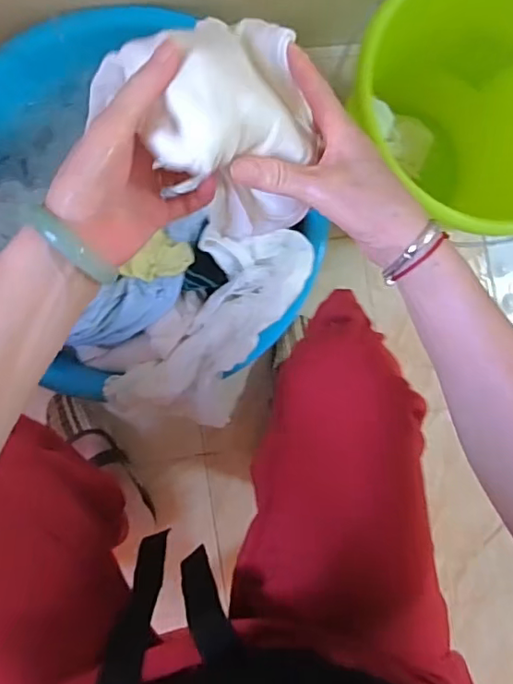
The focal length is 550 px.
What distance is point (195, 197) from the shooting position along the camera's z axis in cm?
36.7

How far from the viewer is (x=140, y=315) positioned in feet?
2.257

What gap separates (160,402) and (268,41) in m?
0.420

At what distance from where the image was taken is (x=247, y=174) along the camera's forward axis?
32.9 centimetres

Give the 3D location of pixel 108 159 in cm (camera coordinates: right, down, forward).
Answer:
(-8.3, -10.4, 29.8)

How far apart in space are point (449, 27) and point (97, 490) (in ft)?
2.426

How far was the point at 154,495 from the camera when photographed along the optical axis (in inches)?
33.92

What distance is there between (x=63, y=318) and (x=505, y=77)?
2.284ft

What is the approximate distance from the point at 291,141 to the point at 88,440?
22.81 inches

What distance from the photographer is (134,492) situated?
2.638 feet

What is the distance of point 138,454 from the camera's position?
848 millimetres

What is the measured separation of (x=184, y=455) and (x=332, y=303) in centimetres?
42.0

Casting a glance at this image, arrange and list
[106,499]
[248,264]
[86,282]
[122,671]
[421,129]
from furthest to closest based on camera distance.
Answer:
[421,129]
[248,264]
[106,499]
[122,671]
[86,282]

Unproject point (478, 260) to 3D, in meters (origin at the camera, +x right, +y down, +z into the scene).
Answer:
(0.366, -0.142, 0.898)

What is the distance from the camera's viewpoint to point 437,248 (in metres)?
0.332

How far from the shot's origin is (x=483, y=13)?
66.6 cm

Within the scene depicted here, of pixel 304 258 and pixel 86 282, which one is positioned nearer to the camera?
pixel 86 282

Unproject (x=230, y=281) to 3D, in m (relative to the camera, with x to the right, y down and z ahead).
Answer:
(-0.033, -0.083, 0.686)

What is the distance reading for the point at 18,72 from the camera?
2.198ft

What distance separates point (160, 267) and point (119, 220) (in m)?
0.344

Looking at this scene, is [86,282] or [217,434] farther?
[217,434]

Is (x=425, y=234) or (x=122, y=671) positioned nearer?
(x=425, y=234)

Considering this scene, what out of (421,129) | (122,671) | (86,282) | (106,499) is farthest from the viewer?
(421,129)
